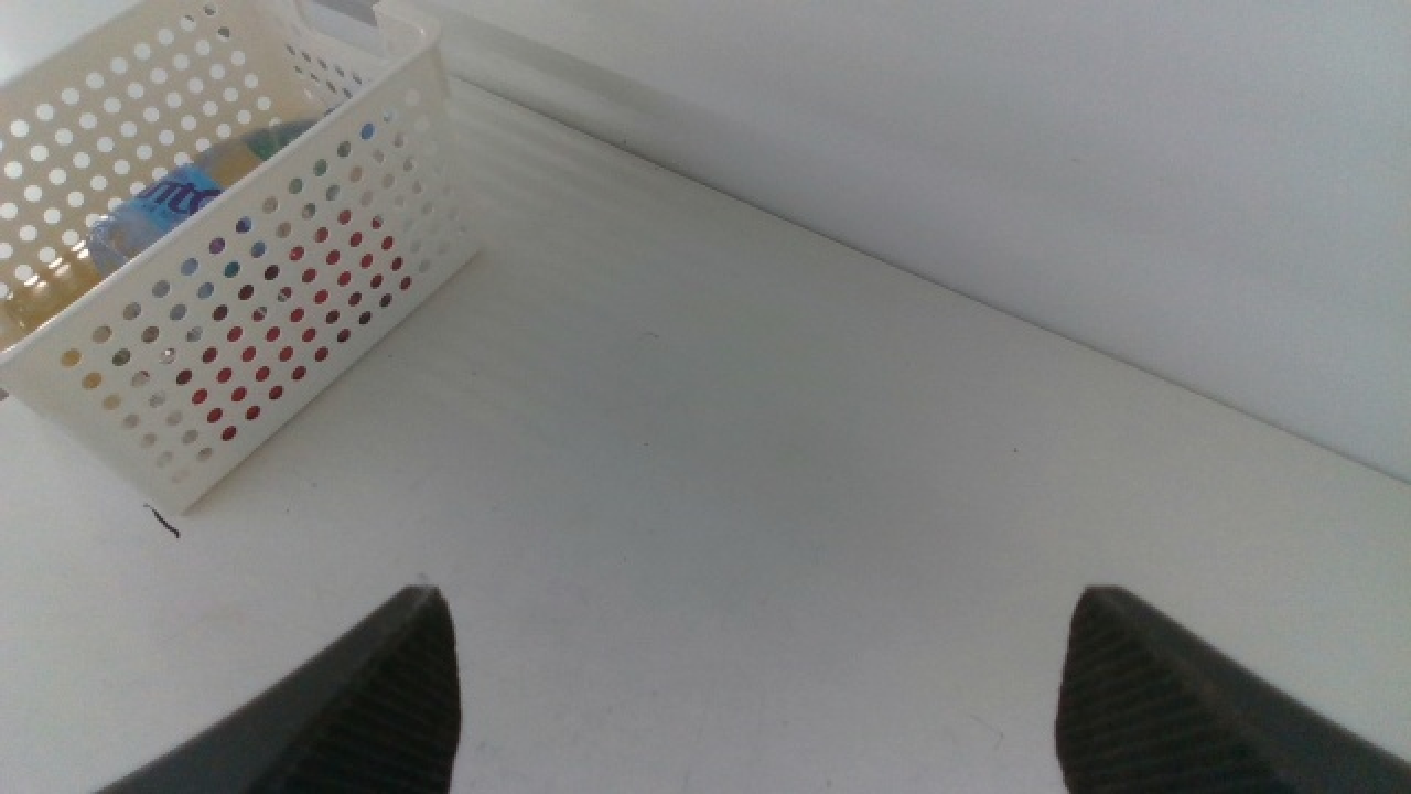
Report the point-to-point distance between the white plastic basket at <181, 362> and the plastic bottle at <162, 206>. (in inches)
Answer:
approximately 3.5 in
